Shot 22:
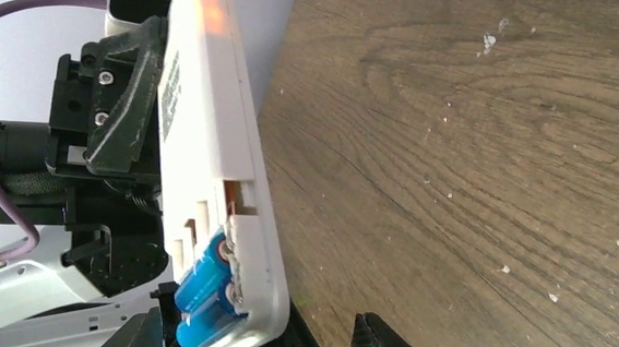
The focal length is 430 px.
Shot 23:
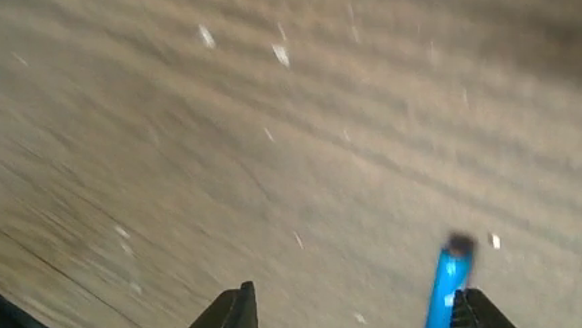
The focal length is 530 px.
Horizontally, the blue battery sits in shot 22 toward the left.
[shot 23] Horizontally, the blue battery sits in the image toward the right.
